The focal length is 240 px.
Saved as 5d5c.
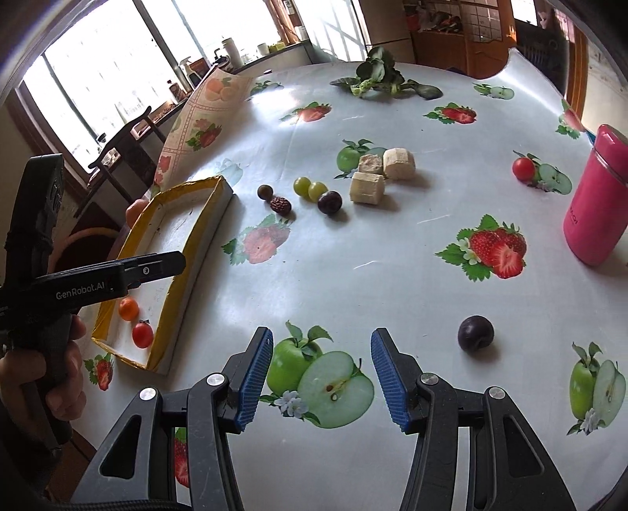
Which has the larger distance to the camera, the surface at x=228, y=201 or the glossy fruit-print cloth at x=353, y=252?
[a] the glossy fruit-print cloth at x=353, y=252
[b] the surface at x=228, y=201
b
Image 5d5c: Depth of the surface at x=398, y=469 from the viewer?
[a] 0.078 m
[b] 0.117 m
b
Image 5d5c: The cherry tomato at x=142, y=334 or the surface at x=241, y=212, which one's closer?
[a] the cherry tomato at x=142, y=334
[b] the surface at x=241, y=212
a
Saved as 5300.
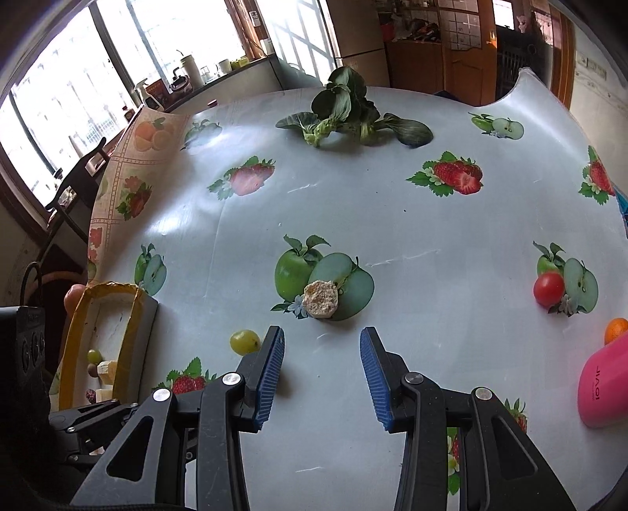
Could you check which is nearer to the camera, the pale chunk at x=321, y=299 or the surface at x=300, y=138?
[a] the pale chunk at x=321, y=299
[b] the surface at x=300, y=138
a
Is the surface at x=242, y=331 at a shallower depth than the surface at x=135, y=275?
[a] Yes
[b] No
a
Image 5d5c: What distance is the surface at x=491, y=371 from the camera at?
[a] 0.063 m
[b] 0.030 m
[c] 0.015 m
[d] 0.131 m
d
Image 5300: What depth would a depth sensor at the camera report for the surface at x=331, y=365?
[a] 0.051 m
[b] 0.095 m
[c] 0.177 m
c
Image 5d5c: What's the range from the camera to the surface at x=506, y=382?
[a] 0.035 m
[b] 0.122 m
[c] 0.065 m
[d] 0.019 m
b
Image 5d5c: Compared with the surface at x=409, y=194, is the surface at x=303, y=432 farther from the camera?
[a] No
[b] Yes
a
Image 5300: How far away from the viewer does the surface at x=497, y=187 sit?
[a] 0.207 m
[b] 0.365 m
a
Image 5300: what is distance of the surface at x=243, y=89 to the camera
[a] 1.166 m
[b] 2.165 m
a
